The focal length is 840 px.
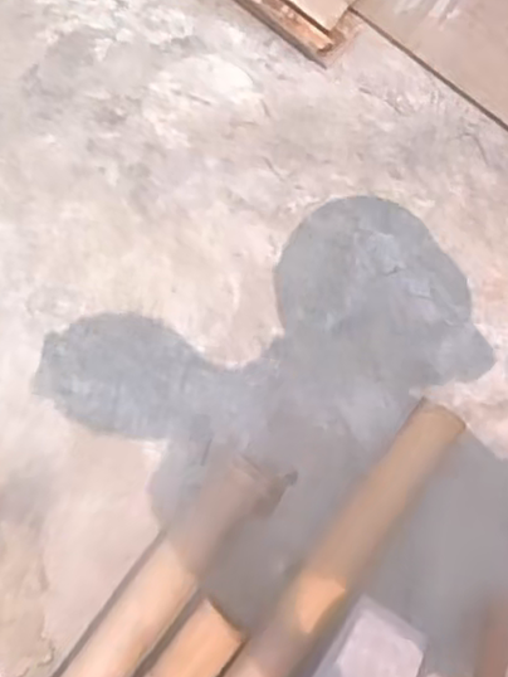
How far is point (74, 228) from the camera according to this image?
1.463 meters

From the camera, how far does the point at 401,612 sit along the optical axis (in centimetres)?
124.1

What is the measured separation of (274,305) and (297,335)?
0.209ft

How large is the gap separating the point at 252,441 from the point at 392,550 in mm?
273

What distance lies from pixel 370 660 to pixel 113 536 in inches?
17.78

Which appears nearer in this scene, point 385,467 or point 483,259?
point 385,467

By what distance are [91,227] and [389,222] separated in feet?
1.685

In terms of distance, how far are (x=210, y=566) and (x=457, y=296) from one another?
58.4 centimetres

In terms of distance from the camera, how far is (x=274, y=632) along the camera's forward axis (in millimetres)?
1216

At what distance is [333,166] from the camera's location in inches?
56.55

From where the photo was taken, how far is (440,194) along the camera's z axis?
140.7 centimetres

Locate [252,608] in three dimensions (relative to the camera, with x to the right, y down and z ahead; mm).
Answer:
(0, 385, 1225)

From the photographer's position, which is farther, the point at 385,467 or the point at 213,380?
the point at 213,380

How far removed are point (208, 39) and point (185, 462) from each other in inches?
29.99

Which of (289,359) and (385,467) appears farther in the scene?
(289,359)

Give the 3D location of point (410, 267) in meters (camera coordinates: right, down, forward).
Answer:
(0.265, -0.120, 1.394)

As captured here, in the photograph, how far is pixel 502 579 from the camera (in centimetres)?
125.3

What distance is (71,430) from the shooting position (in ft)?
4.389

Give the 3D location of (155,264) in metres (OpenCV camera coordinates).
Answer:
(-0.163, -0.124, 1.411)

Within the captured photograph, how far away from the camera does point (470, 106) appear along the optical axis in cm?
143.2

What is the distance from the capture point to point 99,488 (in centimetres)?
132.1
